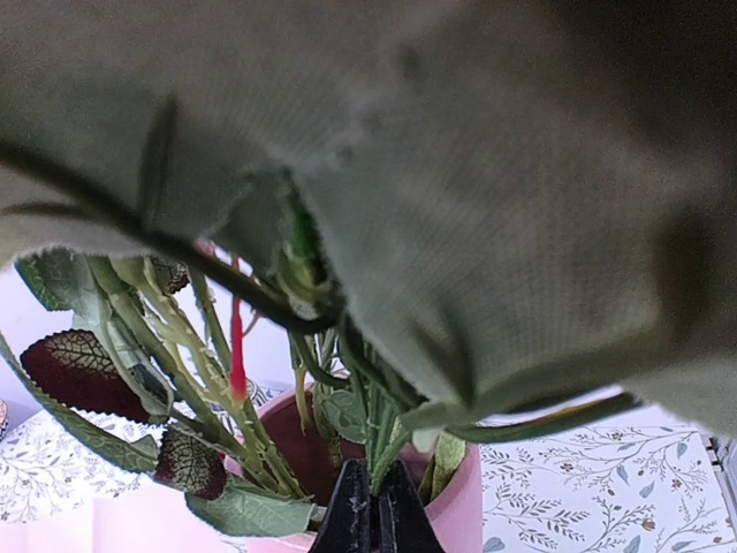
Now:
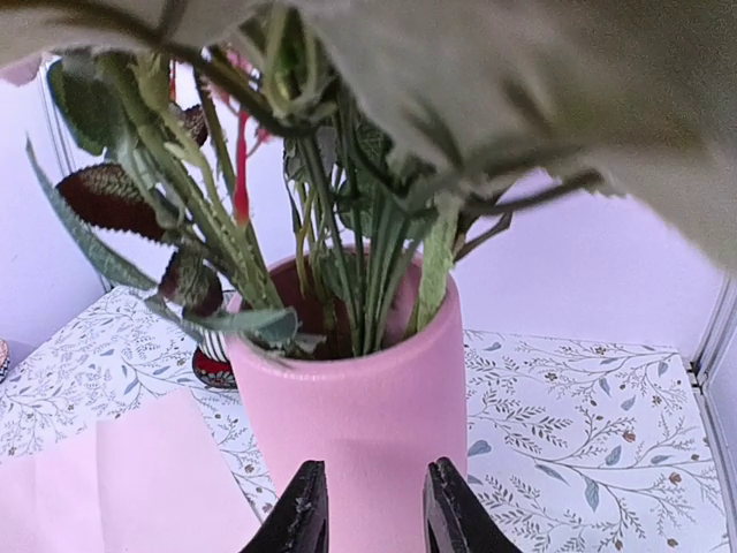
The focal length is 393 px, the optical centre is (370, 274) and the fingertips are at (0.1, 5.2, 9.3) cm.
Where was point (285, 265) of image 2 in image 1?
[282, 403]
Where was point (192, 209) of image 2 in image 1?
[179, 385]
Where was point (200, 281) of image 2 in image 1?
[199, 464]
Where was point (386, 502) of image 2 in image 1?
out of view
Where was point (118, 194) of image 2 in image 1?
[93, 367]
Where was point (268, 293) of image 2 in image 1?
[269, 457]
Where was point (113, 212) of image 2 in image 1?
[91, 390]
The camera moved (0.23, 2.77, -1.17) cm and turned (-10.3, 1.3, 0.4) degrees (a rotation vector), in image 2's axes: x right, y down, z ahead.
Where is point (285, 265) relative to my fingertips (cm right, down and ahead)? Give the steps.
In image 1: (282, 403)
Lens distortion: too large to triangulate
Depth by eye ≈ 16.4 cm
Right of the camera = (x − centre x) × depth ÷ focal length = (285 − 370) × 16.4 ÷ 393 = -3.5 cm
Down from the camera = (y − centre y) × depth ÷ focal length = (265 − 274) × 16.4 ÷ 393 = -0.4 cm
Offset = (right, down, depth) − fingertips = (-3.5, -0.4, 16.4) − (0.1, 5.2, 9.3) = (-3.6, -5.6, 7.1) cm
Between the fingers? no
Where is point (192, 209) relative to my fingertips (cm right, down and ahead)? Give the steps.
In image 1: (179, 385)
Lens distortion: too large to triangulate
Depth by eye ≈ 9.2 cm
Right of the camera ≈ -4.5 cm
Down from the camera ≈ -1.7 cm
Offset = (right, down, depth) − fingertips = (-4.5, -1.7, 9.2) − (0.1, 5.2, 9.3) = (-4.6, -6.9, -0.1) cm
Between the fingers? no
